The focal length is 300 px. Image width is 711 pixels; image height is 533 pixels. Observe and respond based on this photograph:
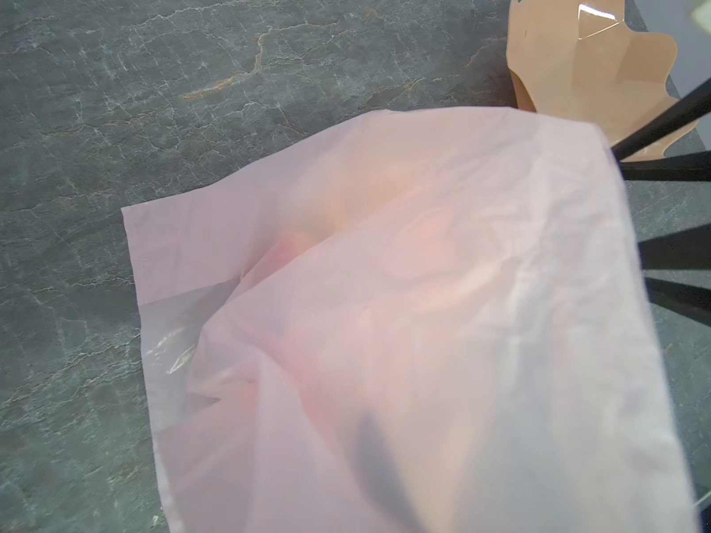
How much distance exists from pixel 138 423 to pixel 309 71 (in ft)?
1.111

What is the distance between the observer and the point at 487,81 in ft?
1.243

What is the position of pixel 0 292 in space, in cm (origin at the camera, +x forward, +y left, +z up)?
(21.3, 26.4, -1.8)

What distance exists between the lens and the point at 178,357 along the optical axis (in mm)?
234

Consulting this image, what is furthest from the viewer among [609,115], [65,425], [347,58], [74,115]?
[609,115]

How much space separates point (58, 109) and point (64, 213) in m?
0.089

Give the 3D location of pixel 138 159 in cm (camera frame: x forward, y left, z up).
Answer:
(25.5, 19.1, 8.8)

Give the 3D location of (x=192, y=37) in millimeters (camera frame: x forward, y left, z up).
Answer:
(290, 163, 213)

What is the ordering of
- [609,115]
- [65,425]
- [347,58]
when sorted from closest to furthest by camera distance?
[65,425] < [347,58] < [609,115]

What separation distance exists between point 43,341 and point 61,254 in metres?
0.062

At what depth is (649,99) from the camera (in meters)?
0.386

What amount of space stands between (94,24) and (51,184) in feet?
0.502

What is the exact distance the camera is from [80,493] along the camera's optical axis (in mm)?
204

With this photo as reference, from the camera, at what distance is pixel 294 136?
0.297m

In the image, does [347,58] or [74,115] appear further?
[347,58]

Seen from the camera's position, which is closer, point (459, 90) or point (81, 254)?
point (81, 254)

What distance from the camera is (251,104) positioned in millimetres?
292

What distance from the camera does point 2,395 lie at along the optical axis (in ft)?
0.665

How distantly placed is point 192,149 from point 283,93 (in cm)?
10.6

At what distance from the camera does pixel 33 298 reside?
21.7 centimetres

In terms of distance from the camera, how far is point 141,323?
0.762 ft

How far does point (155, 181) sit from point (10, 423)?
0.192m

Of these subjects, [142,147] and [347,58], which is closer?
[142,147]
